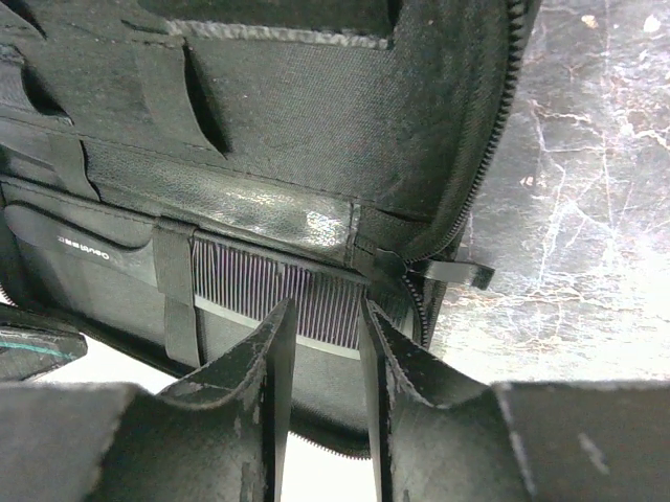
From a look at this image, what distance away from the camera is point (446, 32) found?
0.08 metres

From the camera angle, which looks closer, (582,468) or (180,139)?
(582,468)

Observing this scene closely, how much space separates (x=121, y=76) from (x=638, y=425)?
14.4 cm

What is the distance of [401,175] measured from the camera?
0.374 feet

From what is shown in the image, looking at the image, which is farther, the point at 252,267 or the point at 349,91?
the point at 252,267

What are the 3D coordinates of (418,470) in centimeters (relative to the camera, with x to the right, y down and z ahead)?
(1.2, 3.2, 5.9)

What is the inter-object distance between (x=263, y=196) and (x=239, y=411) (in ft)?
0.32

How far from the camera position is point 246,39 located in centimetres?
9.7

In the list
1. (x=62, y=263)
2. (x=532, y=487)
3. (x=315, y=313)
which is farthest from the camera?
(x=62, y=263)

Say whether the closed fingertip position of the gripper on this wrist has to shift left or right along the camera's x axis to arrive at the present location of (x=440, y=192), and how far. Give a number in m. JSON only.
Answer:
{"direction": "right", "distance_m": 0.031}

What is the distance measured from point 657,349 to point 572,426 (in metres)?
0.13

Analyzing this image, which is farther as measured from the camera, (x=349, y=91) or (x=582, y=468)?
(x=349, y=91)

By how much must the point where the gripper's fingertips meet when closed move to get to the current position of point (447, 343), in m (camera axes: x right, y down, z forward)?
(0.045, 0.014, 0.006)

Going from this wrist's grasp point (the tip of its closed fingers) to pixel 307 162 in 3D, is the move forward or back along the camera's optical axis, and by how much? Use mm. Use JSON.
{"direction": "back", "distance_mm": 26}

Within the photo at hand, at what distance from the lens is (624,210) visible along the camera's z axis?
0.379 feet

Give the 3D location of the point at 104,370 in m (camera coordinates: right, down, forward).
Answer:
(-0.140, 0.073, 0.248)

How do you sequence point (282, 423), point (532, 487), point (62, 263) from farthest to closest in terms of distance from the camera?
1. point (62, 263)
2. point (282, 423)
3. point (532, 487)

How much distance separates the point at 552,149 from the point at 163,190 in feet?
0.44

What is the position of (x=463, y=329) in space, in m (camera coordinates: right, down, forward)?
(0.048, 0.029, 0.151)

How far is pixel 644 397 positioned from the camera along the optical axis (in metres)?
0.03

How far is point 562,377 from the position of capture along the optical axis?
0.14m

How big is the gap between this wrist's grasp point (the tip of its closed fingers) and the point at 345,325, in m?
0.01

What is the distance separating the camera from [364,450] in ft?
0.58

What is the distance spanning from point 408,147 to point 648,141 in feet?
0.21

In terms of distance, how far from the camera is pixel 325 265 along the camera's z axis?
0.15 meters

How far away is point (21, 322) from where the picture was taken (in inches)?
7.85

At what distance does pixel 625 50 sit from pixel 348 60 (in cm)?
7.0
